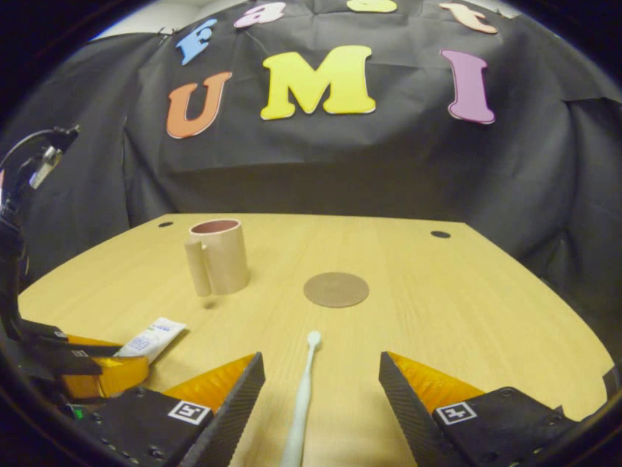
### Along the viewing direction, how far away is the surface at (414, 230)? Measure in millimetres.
561 millimetres

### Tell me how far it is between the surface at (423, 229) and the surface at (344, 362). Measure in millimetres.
489 millimetres

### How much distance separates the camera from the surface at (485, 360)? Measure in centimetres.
15 centimetres

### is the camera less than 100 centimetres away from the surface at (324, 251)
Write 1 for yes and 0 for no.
1

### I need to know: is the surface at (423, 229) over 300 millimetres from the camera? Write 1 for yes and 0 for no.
1

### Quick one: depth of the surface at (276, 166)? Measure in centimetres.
70 centimetres

